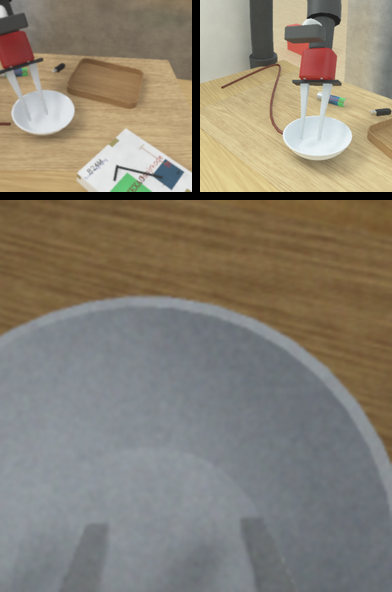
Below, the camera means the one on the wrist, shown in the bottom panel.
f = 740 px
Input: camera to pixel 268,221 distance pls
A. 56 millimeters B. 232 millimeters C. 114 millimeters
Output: B
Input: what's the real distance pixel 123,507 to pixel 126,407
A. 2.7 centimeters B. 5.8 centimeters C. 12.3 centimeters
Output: A
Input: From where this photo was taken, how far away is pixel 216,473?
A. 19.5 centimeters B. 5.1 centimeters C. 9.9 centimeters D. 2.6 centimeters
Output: A
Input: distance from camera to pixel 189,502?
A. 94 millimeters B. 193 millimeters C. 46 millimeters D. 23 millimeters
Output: B
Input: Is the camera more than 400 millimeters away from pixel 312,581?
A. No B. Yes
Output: A
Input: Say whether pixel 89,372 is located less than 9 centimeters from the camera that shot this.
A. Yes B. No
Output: B
